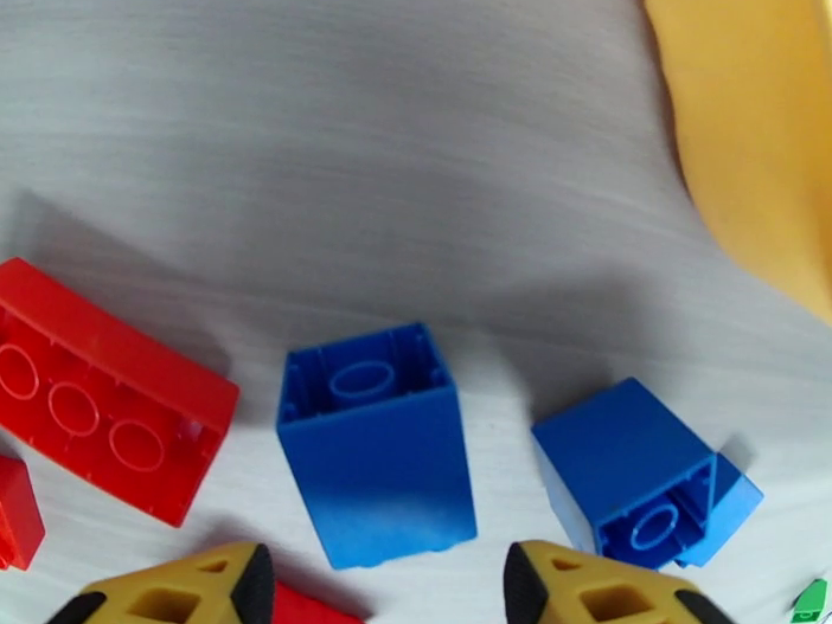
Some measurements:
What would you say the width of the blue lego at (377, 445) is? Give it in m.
0.03 m

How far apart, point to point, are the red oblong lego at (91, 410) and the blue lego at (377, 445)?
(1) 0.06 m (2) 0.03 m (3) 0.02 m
1

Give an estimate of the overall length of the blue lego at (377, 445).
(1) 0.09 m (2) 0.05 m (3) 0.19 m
2

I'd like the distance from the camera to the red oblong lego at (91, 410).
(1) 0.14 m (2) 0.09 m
2

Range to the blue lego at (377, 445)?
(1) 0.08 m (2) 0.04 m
1

